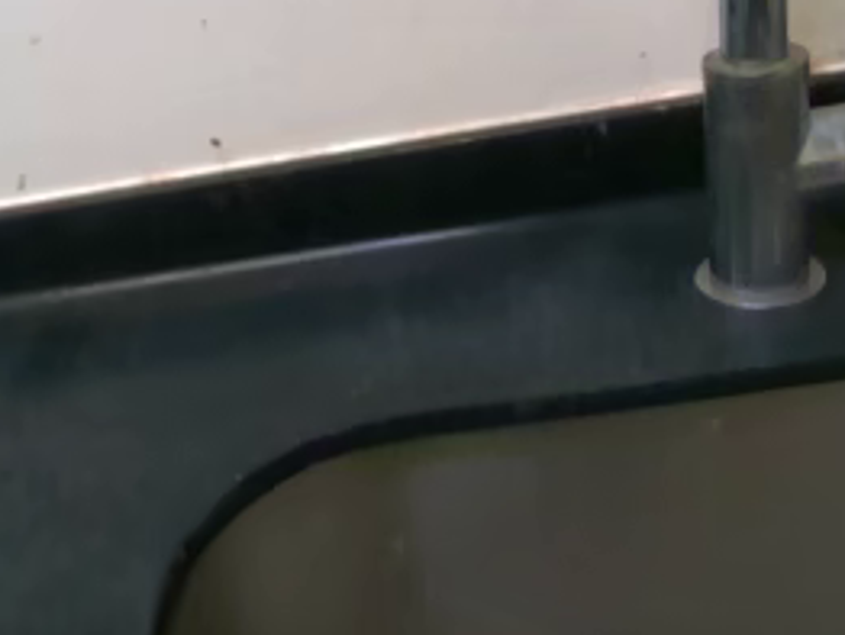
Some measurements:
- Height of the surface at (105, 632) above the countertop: 0.000 m
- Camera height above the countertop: 0.242 m
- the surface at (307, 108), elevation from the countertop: 0.070 m
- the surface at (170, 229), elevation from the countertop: 0.025 m
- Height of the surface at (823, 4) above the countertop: 0.075 m
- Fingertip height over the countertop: 0.167 m
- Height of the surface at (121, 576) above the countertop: 0.000 m
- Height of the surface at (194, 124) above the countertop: 0.070 m
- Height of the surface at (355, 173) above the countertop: 0.040 m
